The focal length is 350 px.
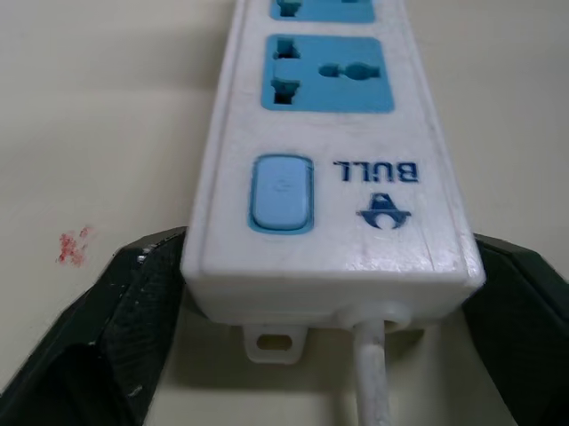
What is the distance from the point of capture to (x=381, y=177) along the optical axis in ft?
0.246

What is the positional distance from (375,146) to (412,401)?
2.36 inches

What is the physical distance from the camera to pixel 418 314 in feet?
0.240

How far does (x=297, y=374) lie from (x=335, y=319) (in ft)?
0.067

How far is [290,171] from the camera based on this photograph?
0.247 ft

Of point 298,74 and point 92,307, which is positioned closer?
point 92,307

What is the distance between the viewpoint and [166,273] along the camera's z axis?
78 millimetres

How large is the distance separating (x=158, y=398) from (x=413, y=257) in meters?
0.065

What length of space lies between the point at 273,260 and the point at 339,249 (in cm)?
1.3

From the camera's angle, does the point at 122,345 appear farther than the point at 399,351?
No

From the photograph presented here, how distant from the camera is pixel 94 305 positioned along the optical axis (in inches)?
2.37

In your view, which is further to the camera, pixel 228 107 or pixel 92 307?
pixel 228 107

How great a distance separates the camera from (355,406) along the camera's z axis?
3.20 inches

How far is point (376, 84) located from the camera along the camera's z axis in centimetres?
9.0

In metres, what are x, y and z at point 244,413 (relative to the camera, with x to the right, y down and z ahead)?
(-0.009, 0.046, 0.080)

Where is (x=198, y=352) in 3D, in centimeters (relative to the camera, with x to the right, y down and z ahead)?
(-2.1, 3.4, 8.6)

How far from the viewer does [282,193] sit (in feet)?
0.238

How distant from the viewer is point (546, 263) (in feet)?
0.232

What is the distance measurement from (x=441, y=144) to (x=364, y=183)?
21 millimetres

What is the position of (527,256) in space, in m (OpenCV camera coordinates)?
(0.051, 0.009, 0.072)

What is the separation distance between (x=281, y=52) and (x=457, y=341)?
9.1cm
